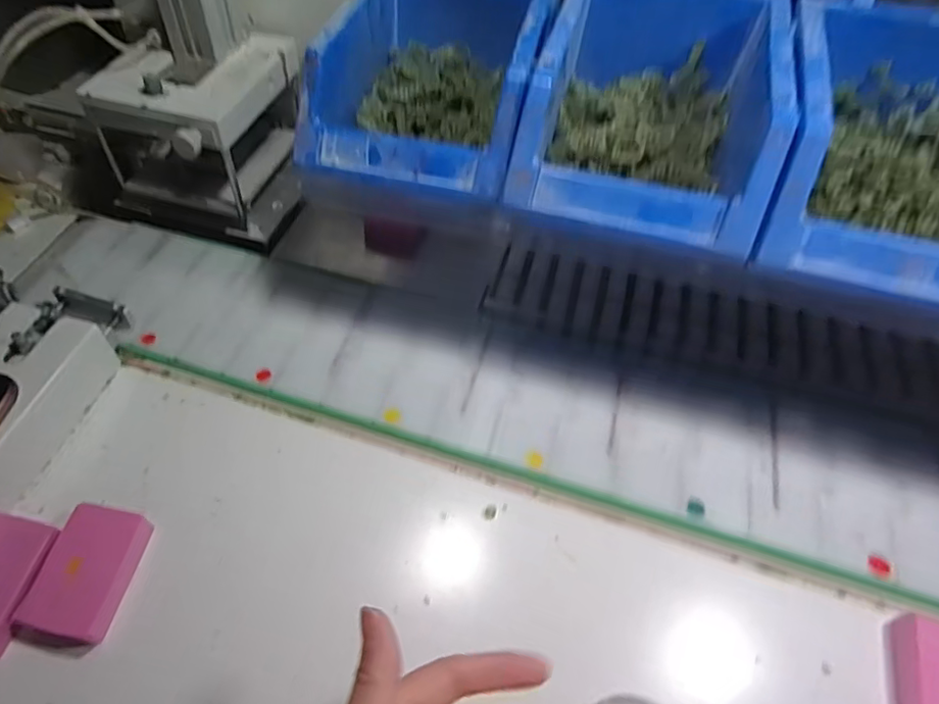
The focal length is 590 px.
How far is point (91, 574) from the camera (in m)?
0.321
